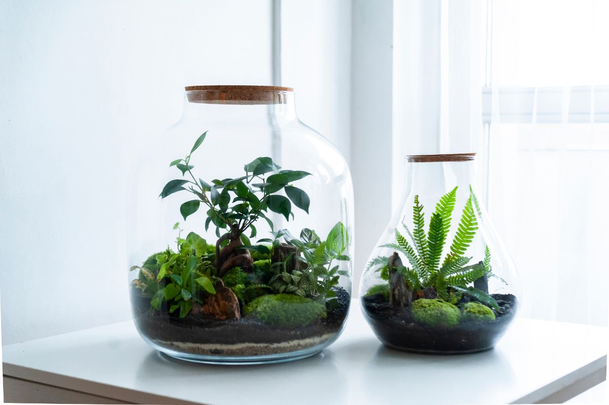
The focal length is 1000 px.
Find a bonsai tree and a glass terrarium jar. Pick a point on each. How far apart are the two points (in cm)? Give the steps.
Bonsai tree: pixel (238, 203), depth ≈ 130.4 cm
Glass terrarium jar: pixel (240, 232), depth ≈ 131.3 cm
Gap across the image ≈ 3.7 cm
Depth gap = 131.3 − 130.4 = 0.9 cm
Distance = √(gap across the image² + depth gap²) = √(3.7² + 0.9²) = 3.8 cm
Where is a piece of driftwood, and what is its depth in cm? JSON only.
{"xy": [398, 283], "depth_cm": 134.5}
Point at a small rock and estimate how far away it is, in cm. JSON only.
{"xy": [222, 304], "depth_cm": 126.1}
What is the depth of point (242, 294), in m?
1.277
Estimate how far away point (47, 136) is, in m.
1.523
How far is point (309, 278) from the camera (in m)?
1.301
